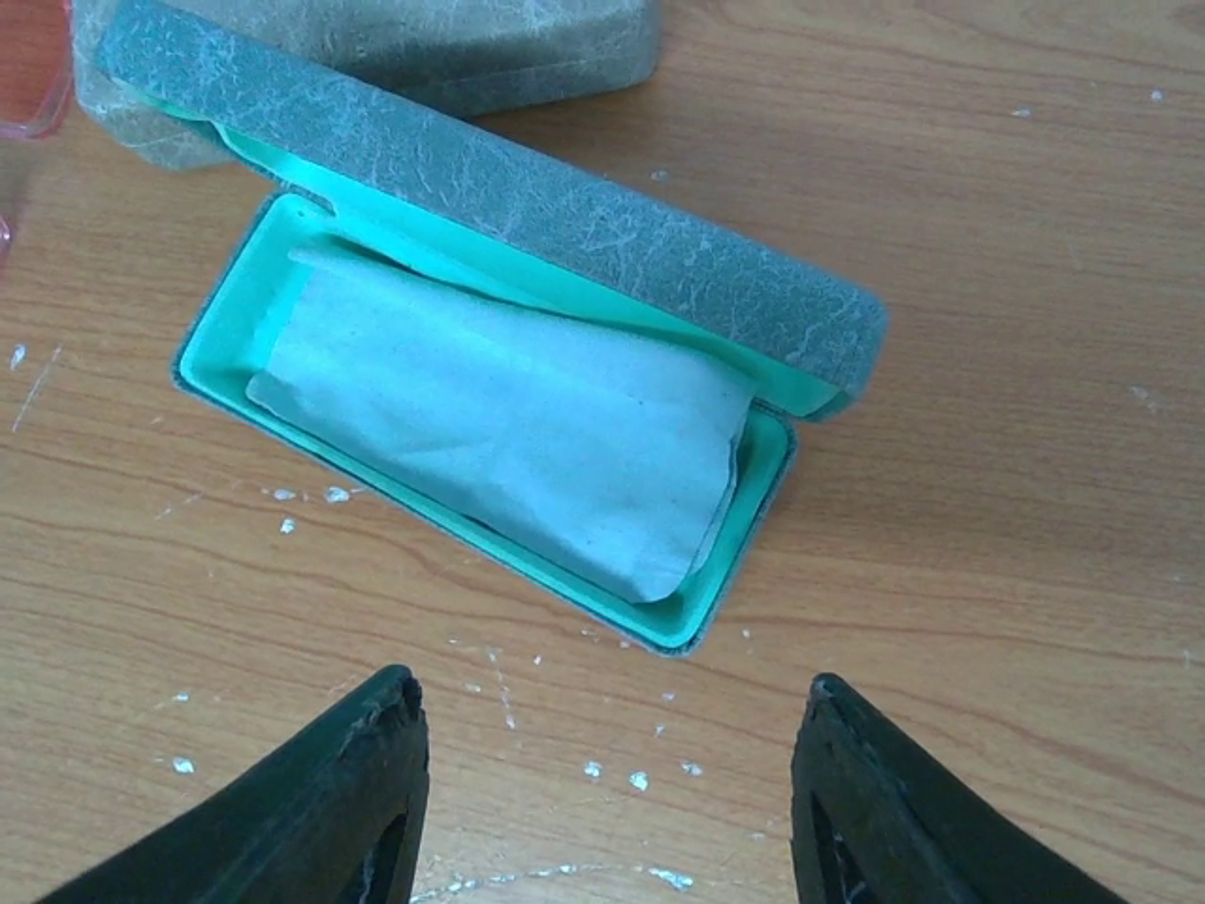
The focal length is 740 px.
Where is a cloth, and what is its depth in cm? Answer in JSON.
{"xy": [584, 437], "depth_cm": 19.7}
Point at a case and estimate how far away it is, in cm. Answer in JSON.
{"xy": [400, 179], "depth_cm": 13.0}
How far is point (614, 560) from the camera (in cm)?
19.1
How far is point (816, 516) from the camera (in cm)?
19.4
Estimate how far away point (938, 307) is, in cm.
19.9
